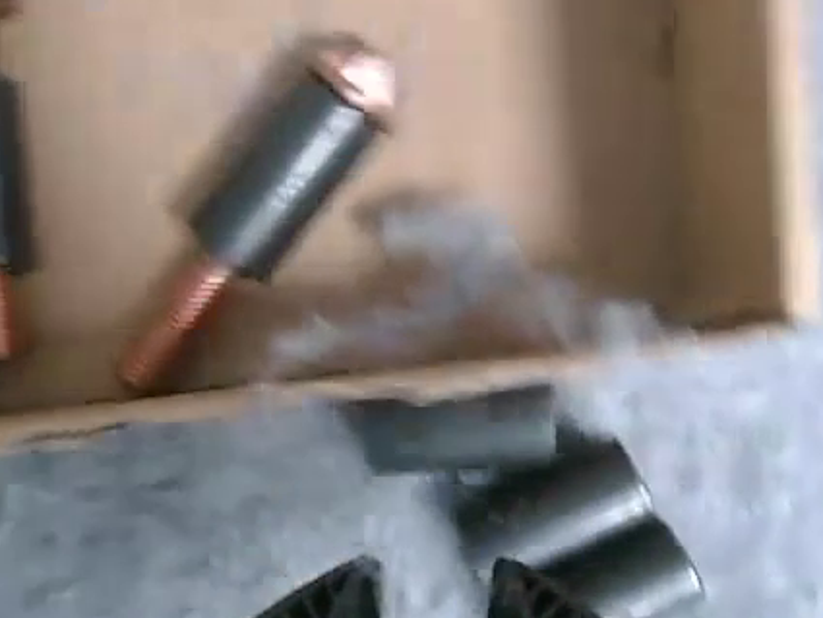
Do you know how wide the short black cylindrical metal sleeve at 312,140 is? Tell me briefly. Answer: About 0.7 in across.
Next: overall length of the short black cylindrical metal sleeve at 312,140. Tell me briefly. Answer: Roughly 1.5 in.
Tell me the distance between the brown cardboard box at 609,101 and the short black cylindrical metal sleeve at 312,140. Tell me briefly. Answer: About 2.3 in apart.
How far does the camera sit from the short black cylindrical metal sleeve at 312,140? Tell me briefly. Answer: About 6.5 in.
